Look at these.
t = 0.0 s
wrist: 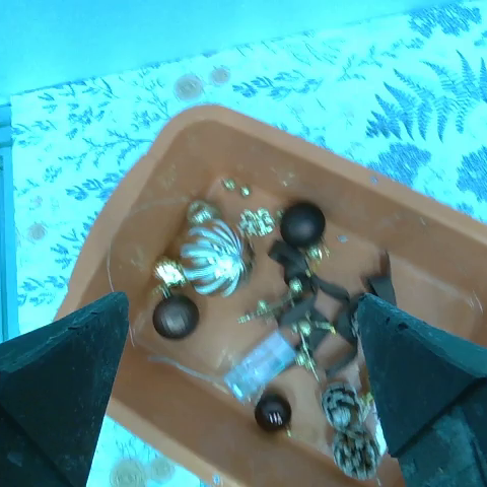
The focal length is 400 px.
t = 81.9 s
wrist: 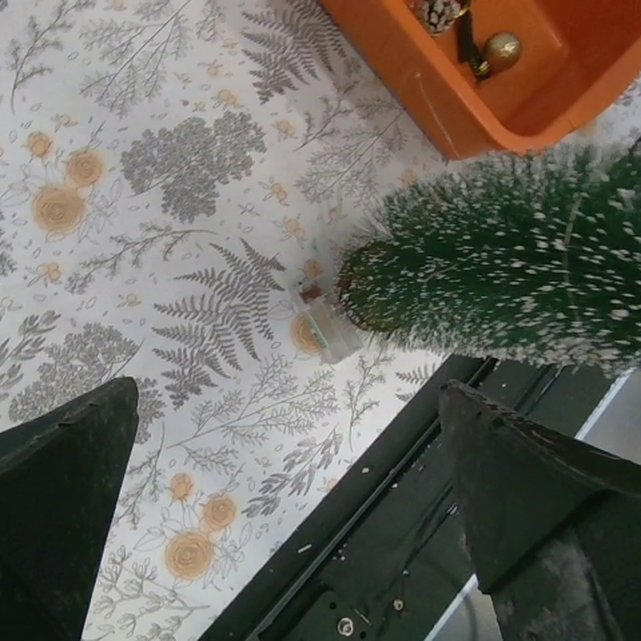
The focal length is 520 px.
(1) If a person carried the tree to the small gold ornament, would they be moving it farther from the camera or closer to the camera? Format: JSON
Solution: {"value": "farther"}
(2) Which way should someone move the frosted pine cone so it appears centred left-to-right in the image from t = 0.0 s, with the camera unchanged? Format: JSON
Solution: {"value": "left"}
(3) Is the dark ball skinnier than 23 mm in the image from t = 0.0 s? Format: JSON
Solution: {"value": false}
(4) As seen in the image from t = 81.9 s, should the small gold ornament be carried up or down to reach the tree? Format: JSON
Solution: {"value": "down"}
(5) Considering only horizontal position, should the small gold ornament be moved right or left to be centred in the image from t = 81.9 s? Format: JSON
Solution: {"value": "left"}
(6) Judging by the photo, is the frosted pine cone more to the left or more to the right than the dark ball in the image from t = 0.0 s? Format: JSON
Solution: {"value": "right"}
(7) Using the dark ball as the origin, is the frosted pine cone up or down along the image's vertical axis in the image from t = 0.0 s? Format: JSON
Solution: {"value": "down"}
